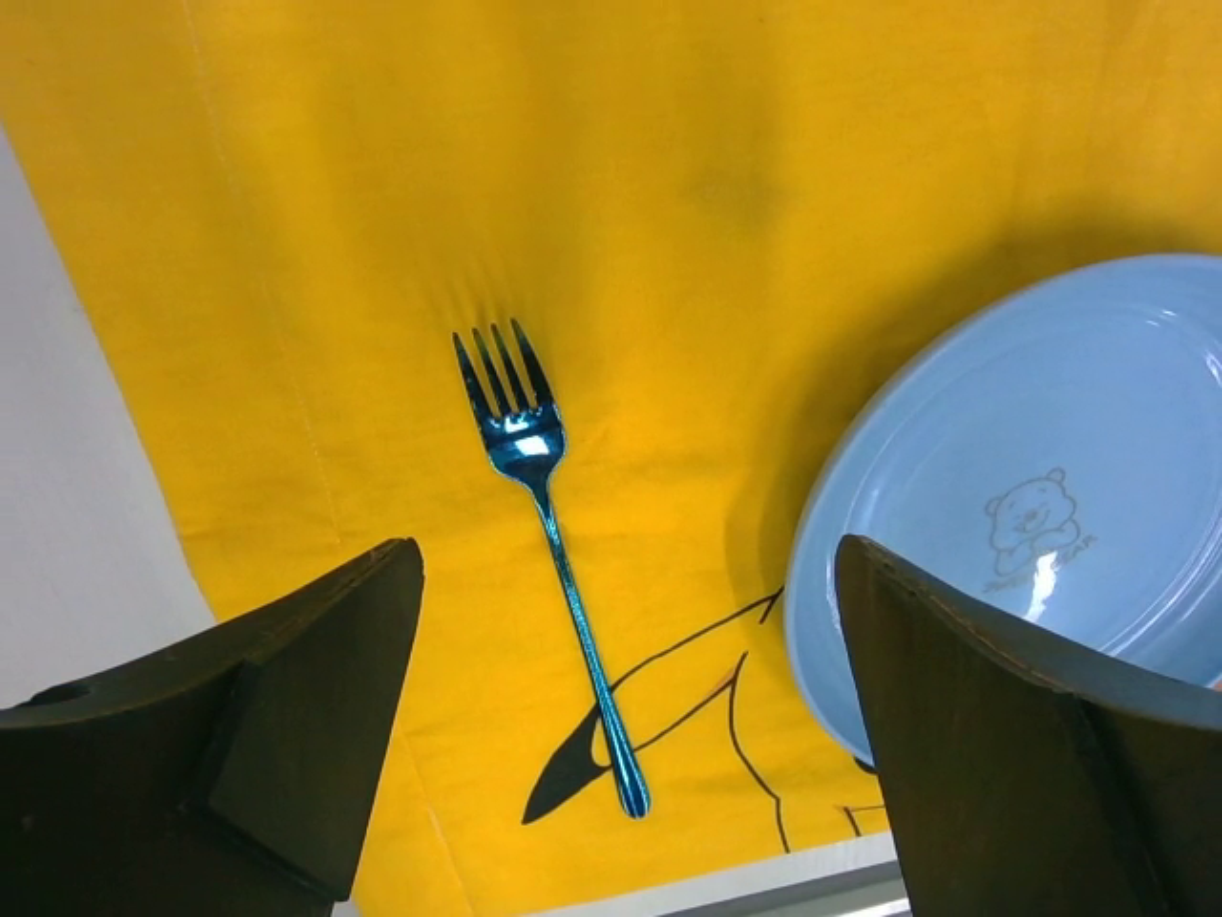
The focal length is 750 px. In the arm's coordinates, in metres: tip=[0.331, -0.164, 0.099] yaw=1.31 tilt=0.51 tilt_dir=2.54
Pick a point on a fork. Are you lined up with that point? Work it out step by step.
Fork: at (524, 438)
Going straight down, the gripper lands at: (579, 422)
Gap right in the picture ≈ -0.017 m
Gap up in the picture ≈ -0.003 m
Picture right, in the arm's axes = (cos(yaw), sin(yaw)) = (cos(1.31), sin(1.31)) = (0.258, 0.966)
Picture up, in the arm's axes = (-sin(yaw), cos(yaw)) = (-0.966, 0.258)
Move = gap right * picture right + gap up * picture up = -0.017 * (0.258, 0.966) + (-0.003) * (-0.966, 0.258) = (-0.001, -0.017) m
New position = tip + move = (0.331, -0.164) + (-0.001, -0.017) = (0.330, -0.181) m
Distance to move = sqrt((-0.001)^2 + (-0.017)^2) = 0.017 m
Lined up (within 0.02 m)? 0.017 < 0.02, so yes
